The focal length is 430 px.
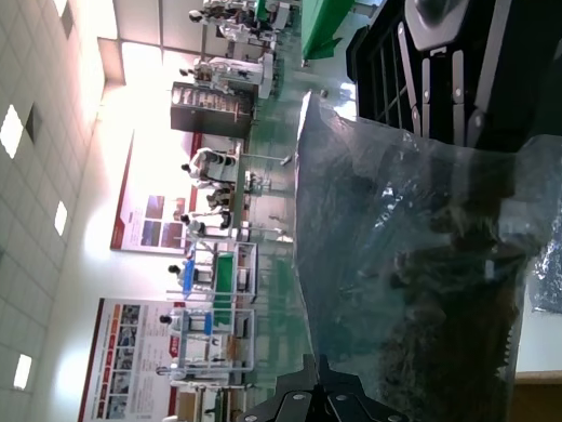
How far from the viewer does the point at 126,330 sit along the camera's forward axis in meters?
6.98

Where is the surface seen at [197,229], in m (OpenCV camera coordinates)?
(-1.284, 0.292, 6.602)

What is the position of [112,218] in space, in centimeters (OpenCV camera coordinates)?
(-302.7, 12.8, 776.7)

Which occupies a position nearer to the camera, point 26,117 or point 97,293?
point 26,117

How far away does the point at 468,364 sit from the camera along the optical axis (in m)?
0.20

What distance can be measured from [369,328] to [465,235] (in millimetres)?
63

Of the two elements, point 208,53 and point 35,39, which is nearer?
point 35,39

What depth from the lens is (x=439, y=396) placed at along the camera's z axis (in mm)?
195

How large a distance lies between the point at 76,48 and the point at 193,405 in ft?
19.30

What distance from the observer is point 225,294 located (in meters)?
5.62

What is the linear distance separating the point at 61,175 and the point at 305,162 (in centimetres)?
765.8

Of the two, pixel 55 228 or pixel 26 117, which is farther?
pixel 55 228

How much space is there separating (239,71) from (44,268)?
13.931ft

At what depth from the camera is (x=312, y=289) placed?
19.8cm

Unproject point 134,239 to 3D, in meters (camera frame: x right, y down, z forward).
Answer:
(-2.620, 0.515, 7.709)

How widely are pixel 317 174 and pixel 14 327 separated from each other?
267.55 inches

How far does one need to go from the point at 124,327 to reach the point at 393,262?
24.705 ft

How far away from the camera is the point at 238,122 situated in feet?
26.25

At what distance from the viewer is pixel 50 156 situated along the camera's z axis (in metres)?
6.51

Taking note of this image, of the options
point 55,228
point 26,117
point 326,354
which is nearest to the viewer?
point 326,354

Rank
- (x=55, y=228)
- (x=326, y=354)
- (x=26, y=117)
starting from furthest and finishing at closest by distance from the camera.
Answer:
(x=55, y=228) → (x=26, y=117) → (x=326, y=354)

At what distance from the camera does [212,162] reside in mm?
6124

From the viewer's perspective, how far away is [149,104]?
8.52 meters
